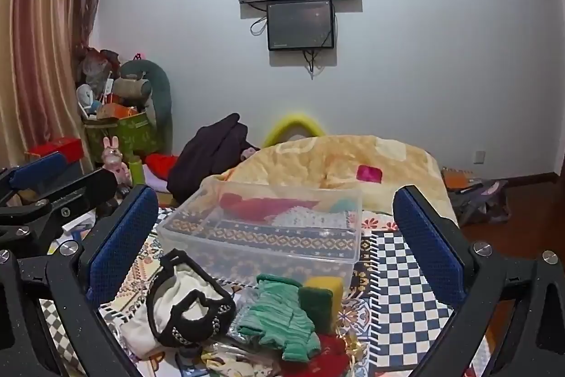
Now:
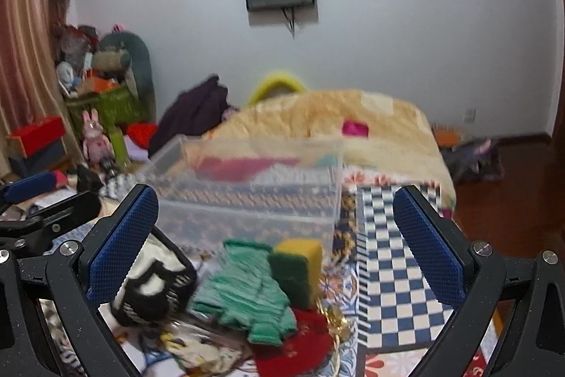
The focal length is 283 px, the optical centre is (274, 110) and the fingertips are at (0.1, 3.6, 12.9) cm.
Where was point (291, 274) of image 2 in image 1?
[316, 305]
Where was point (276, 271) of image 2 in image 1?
[304, 303]
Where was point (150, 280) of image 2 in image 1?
[192, 307]
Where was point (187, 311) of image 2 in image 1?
[227, 334]
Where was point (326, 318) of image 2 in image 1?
[344, 341]
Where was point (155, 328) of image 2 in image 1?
[192, 349]
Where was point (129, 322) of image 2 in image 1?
[172, 342]
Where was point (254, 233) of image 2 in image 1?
[280, 270]
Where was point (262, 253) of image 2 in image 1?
[292, 287]
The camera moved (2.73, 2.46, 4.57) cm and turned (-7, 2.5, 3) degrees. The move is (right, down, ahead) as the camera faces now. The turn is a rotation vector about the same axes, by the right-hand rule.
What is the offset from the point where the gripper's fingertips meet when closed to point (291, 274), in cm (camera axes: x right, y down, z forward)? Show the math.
Match in image 1: (316, 305)
Lens distortion: too large to triangulate
Depth by eye ≈ 20.1 cm
Right of the camera ≈ 1.4 cm
Down from the camera ≈ 13.2 cm
From the fingertips = (right, down, depth) − fingertips = (1.4, 13.2, 20.1) − (0.1, 3.6, 12.9) = (1.3, 9.6, 7.2) cm
Would closing now pinch that exact spot? no
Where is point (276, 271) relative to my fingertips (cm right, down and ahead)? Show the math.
Match in image 1: (304, 303)
Lens distortion: too large to triangulate
Depth by eye ≈ 20.8 cm
Right of the camera ≈ 0.2 cm
Down from the camera ≈ 13.4 cm
From the fingertips = (right, down, depth) − fingertips = (0.2, 13.4, 20.8) − (0.1, 3.6, 12.9) = (0.1, 9.8, 7.9) cm
Would closing now pinch that exact spot? no
